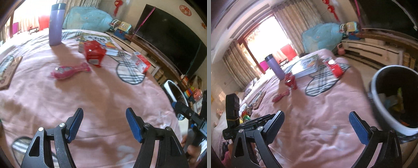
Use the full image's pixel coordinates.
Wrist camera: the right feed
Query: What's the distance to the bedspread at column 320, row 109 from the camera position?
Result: Depth: 8.0 inches.
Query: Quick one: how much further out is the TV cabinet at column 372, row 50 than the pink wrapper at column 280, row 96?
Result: I'd say 17.3 inches.
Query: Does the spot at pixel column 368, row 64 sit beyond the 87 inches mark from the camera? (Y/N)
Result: N
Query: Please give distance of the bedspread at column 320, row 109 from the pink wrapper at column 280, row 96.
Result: roughly 8.7 inches
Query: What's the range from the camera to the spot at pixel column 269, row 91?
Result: About 19.1 inches.
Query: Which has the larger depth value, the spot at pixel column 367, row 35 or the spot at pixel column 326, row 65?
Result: The spot at pixel column 367, row 35.
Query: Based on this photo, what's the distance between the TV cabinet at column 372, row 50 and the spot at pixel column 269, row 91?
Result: Around 49.0 inches.
